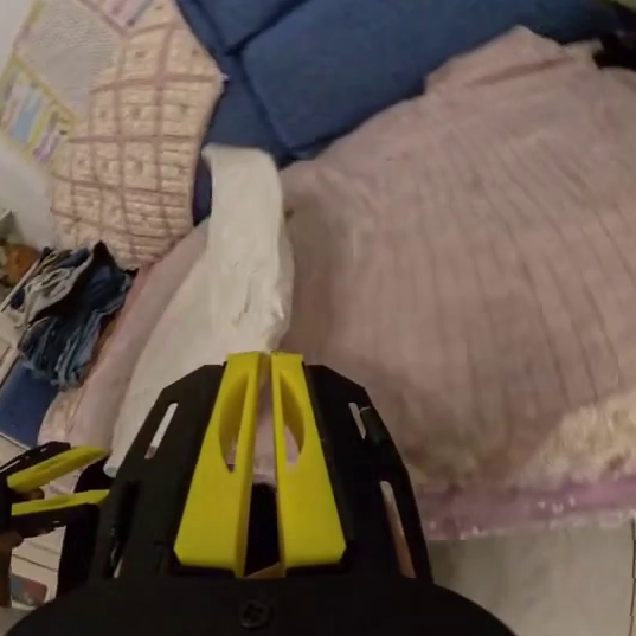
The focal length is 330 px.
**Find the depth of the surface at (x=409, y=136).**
25.5 inches.

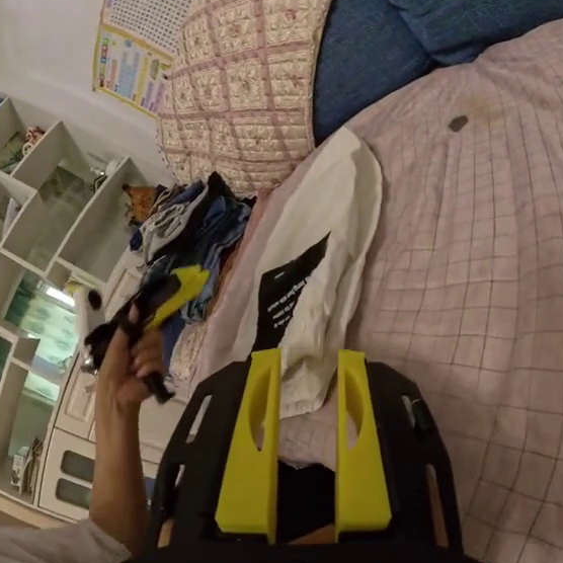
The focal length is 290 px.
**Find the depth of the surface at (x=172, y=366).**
51.2 inches.

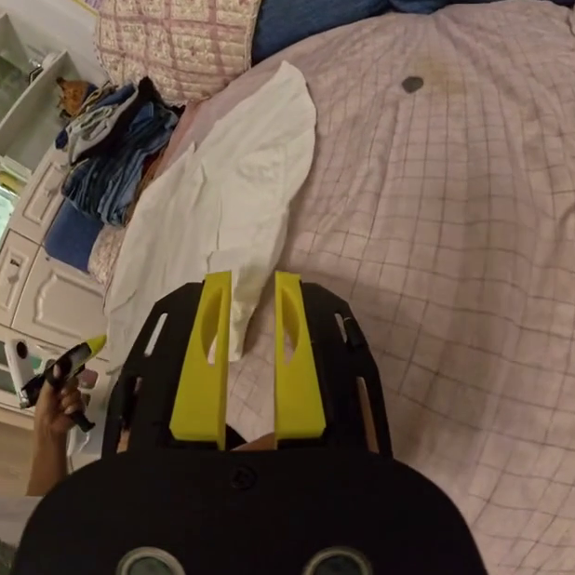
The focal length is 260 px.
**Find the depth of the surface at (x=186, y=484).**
1.7 inches.

